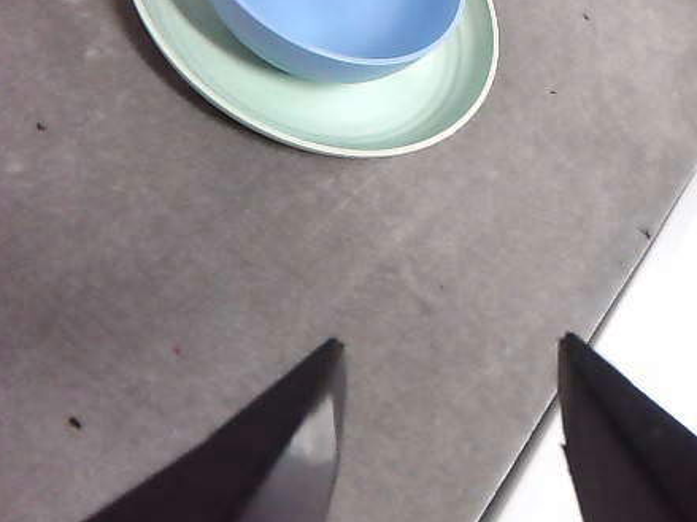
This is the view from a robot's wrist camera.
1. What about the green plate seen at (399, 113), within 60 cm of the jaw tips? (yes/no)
Yes
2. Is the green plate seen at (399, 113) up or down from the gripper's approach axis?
Down
